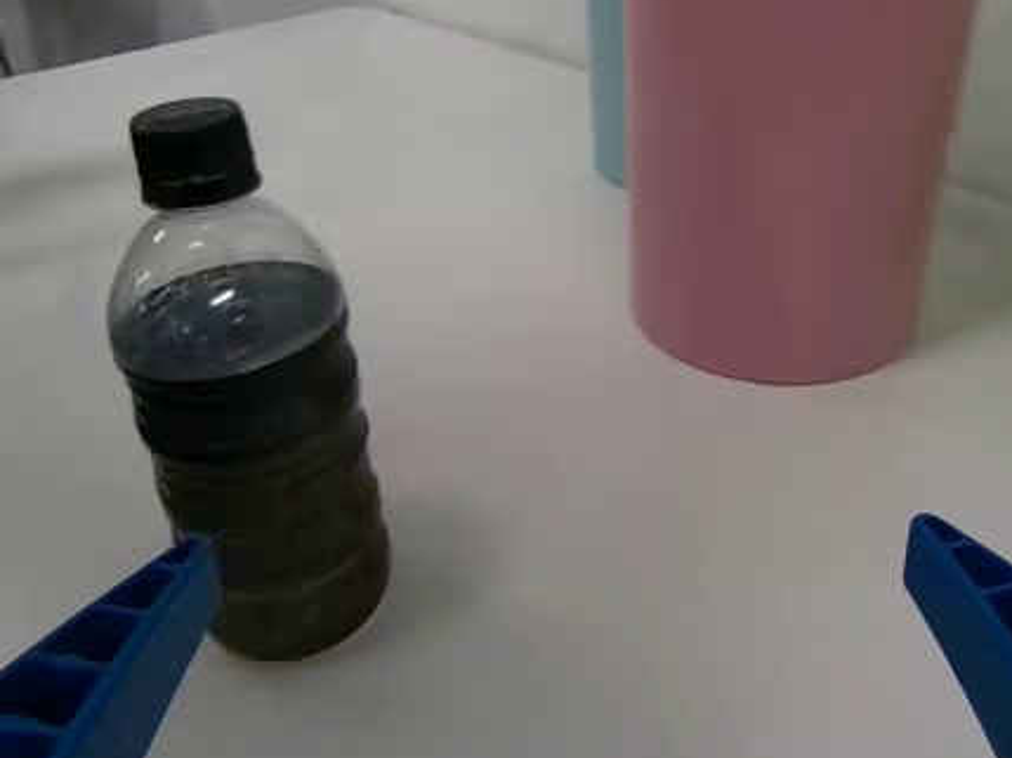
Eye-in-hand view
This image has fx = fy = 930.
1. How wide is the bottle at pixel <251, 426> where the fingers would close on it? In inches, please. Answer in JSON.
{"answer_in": 2.5}
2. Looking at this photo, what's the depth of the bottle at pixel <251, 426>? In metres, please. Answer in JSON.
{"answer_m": 0.259}
